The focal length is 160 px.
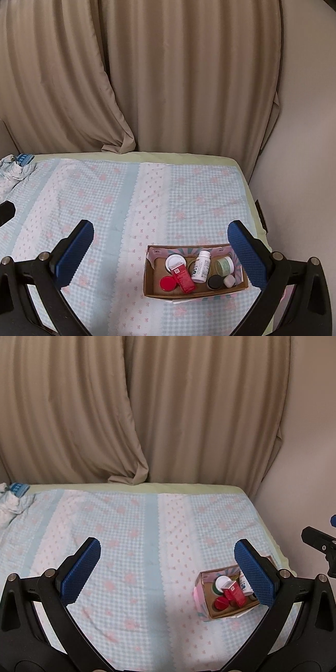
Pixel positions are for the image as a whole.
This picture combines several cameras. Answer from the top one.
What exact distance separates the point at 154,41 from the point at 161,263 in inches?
38.90

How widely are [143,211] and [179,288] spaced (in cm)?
35.5

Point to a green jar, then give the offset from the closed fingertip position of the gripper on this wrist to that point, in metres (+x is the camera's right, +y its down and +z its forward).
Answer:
(224, 266), offset (0.189, 0.263, 0.277)

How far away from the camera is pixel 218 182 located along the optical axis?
76.7 centimetres

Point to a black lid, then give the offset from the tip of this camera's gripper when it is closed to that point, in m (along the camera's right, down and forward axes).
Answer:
(215, 281), offset (0.161, 0.308, 0.259)

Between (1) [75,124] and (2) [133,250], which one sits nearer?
(2) [133,250]

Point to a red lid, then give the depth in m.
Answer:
[168, 283], 0.391 m

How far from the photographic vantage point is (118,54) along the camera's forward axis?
64.6cm

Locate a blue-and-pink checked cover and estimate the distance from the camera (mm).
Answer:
(118, 202), 689 mm

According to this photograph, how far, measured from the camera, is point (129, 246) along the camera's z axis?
0.532 m

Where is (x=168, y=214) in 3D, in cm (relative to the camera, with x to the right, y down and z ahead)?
(0.2, 19.4, 64.1)

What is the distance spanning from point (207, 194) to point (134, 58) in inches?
31.30

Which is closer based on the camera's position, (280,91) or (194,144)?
(280,91)

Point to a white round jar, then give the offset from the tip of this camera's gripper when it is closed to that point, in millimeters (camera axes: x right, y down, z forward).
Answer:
(175,260), offset (32, 253, 319)

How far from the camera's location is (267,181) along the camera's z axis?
79.3 cm

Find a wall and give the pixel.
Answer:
(314, 155)

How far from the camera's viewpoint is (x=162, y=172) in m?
0.827

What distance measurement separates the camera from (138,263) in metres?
0.485

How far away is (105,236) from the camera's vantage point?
558mm

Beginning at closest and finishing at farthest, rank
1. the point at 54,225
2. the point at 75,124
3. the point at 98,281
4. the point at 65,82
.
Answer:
the point at 98,281 → the point at 54,225 → the point at 65,82 → the point at 75,124

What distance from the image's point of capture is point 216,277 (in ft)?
1.296

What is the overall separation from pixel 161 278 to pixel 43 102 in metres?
1.198

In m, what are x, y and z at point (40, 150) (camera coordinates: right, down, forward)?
(-1.082, -0.165, 1.023)
